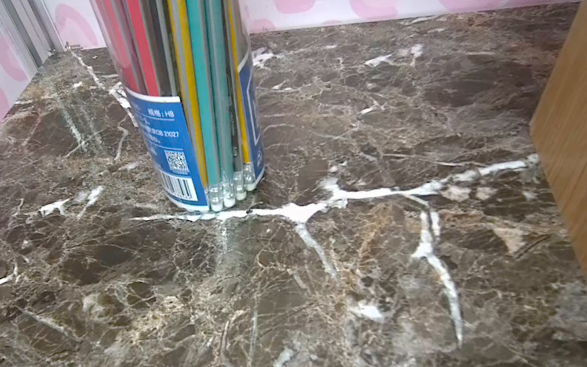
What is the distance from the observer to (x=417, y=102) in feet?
0.973

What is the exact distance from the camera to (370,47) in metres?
0.348

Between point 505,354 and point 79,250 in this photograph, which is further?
point 79,250

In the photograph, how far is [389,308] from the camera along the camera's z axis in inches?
7.64

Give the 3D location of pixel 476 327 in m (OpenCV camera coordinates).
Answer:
(0.078, 0.059, 0.186)

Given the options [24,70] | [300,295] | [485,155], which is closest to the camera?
[300,295]

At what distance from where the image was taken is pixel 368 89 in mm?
312

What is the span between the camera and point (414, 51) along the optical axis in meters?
0.337

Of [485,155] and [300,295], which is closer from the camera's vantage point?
[300,295]

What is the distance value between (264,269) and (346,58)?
0.620 feet

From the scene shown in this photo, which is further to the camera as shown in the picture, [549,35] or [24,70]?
[24,70]

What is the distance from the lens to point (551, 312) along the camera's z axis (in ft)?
0.619

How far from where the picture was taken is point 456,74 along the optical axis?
0.314 meters

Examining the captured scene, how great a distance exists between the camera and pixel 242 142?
22.5 centimetres

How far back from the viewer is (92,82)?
362mm

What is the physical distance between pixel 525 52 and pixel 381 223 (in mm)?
175

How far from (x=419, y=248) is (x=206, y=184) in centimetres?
11.5

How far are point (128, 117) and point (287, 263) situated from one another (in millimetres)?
185

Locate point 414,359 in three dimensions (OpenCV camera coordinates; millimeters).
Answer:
(50, 70, 177)

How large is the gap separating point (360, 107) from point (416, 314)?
0.149m

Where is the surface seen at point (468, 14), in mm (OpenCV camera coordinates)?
(130, -117, 367)

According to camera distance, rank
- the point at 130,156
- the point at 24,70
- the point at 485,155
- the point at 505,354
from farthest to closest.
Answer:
the point at 24,70, the point at 130,156, the point at 485,155, the point at 505,354

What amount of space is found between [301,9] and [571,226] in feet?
0.899
